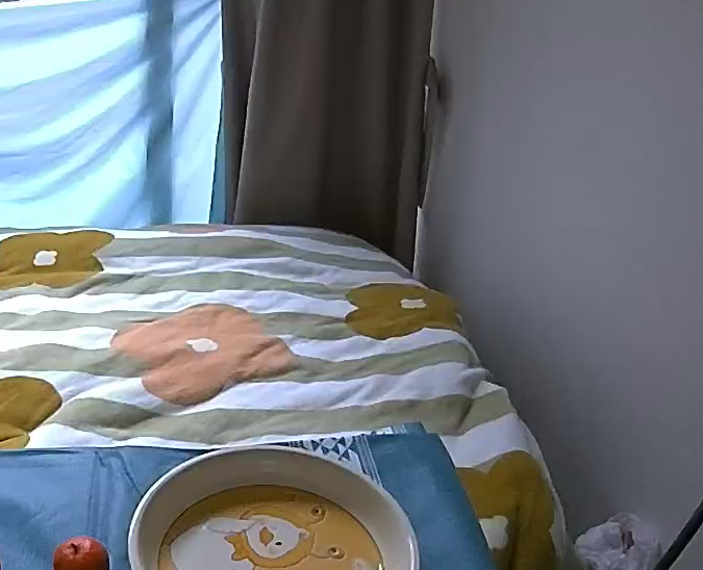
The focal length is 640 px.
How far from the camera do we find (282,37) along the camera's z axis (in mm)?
1474

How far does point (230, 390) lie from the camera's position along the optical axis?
941 millimetres

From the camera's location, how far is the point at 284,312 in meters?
1.156

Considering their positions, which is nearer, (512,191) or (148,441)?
(148,441)

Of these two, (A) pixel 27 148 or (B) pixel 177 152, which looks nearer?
(A) pixel 27 148

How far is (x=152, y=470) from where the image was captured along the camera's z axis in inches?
19.29

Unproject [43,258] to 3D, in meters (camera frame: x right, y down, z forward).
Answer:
(-0.631, -0.072, 1.226)

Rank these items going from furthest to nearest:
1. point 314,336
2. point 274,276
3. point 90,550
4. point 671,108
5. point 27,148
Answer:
point 27,148
point 274,276
point 314,336
point 671,108
point 90,550

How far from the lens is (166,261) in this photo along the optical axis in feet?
4.179

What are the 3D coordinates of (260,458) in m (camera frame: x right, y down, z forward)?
(-0.070, 0.135, 0.485)

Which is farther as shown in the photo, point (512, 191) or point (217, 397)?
point (512, 191)

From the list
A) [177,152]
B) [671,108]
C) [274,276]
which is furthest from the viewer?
[177,152]

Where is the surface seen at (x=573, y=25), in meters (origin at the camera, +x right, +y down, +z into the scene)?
(0.435, -0.489, 1.077)

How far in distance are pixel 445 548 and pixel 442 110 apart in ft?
4.235

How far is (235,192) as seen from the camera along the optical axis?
1.660 metres

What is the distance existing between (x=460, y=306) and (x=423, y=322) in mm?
378

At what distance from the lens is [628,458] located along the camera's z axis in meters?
0.959

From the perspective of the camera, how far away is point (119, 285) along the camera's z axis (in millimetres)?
1166

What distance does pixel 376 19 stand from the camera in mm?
1523

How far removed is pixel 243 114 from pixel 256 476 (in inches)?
49.78

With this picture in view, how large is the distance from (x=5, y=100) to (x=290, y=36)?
0.742 m

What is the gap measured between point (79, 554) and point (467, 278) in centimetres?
122.5

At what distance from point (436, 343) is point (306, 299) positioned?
27.7 cm
